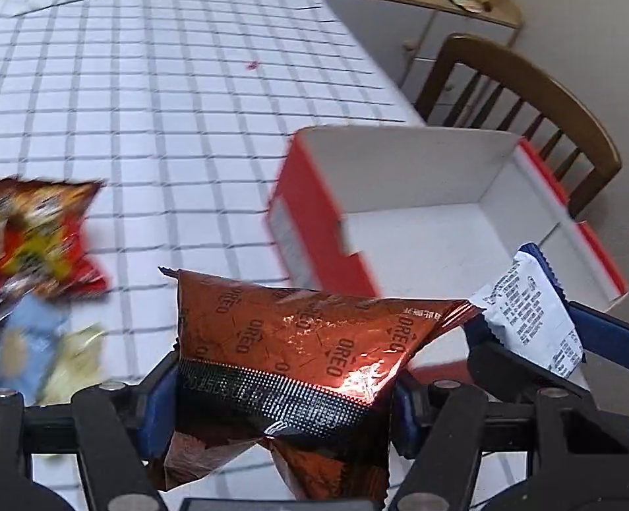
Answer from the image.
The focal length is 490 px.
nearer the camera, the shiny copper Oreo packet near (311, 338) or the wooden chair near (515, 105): shiny copper Oreo packet
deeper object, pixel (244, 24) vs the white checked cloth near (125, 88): pixel (244, 24)
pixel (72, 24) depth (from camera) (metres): 0.571
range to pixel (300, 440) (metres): 0.121
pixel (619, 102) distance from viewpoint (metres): 0.917
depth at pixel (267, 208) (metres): 0.447
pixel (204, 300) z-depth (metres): 0.141
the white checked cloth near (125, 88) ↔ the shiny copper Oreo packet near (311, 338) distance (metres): 0.496
